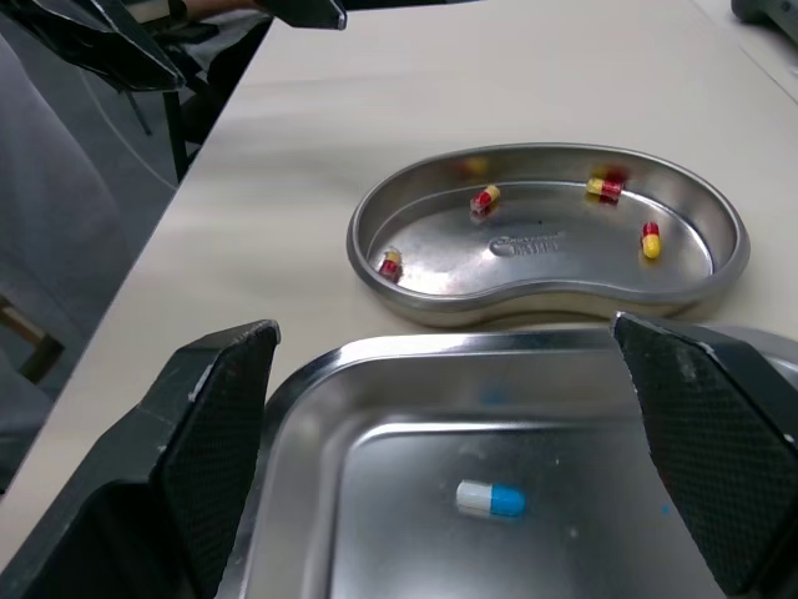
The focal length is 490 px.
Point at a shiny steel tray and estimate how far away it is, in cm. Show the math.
Location: (557, 250)
Edge pixels: (347, 242), (740, 221)
Size in pixels = √((740 - 347)² + (242 - 221)²) = 394 px
Physical size ≈ 18.1 cm
Depth = focal length × physical size / size in pixels = 490 × 18.1 / 394 = 22.5 cm
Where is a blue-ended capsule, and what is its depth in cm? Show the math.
Location: (478, 498)
Edge pixels: (457, 494), (523, 505)
Size in pixels = √((523 - 457)² + (505 - 494)²) = 67 px
Physical size ≈ 2.2 cm
Depth = focal length × physical size / size in pixels = 490 × 2.2 / 67 = 16.1 cm
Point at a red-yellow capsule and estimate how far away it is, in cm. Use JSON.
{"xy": [650, 242], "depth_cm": 23.0}
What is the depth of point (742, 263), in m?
0.202
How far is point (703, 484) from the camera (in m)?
0.072
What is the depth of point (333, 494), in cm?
16.8
